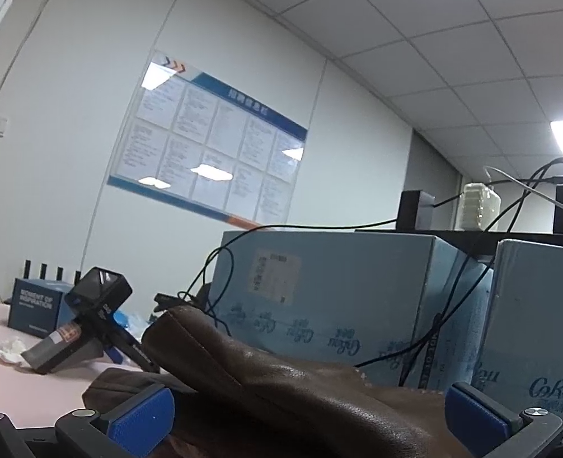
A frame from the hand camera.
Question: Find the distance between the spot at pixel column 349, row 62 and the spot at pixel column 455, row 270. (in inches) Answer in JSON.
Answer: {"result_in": 107.7}

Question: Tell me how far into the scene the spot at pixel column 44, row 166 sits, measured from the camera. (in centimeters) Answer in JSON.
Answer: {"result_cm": 174.2}

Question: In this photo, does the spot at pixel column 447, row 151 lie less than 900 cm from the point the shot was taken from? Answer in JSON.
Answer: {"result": true}

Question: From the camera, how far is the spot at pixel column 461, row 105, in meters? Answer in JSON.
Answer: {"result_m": 2.929}

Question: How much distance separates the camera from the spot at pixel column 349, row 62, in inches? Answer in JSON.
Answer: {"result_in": 112.4}

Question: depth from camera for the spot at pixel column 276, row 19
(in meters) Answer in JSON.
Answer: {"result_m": 2.538}

